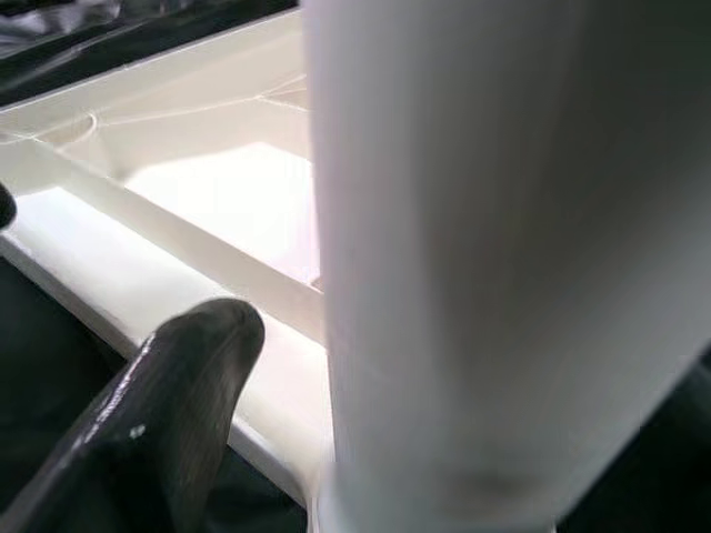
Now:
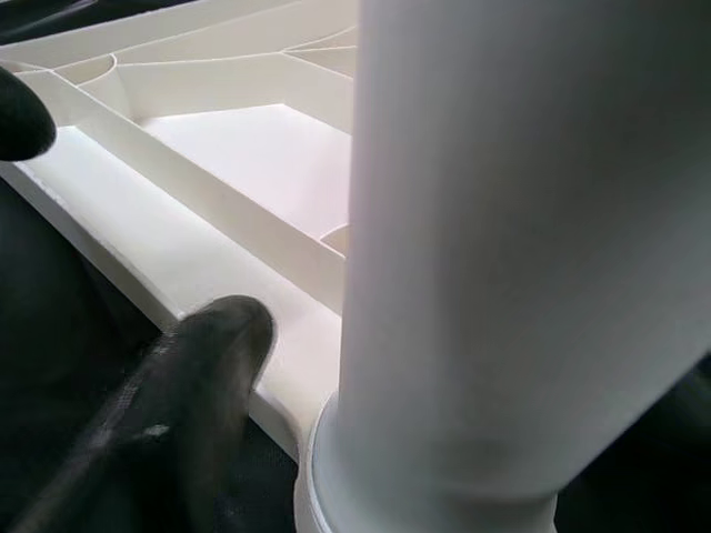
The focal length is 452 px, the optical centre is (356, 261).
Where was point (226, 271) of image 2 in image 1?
hidden
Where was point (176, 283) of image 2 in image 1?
[145, 329]
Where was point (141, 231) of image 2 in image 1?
[115, 283]
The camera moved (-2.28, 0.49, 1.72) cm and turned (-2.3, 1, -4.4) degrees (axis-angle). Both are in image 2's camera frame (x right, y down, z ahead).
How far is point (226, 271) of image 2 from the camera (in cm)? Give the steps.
Same point in image 1: hidden, so can't triangulate
Depth ≈ 15.3 cm
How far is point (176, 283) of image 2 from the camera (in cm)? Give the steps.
Same point in image 1: (145, 329)
Lens distortion: small
Corrected for the turn = (145, 329) rotated by (2.3, -1, 4.4) degrees = (132, 294)
Disparity in x = 132 − 176 = -44 px
Pixels from centre = 132 − 356 = -224 px
Depth = (focal length × move right − pixels from centre × move ahead) ÷ disparity = (452 × (-2.28) − (-224) × 1.72) ÷ (-44) = (-1030.56 − (-385.28)) ÷ (-44) = -645.28 ÷ (-44) = 14.7 cm
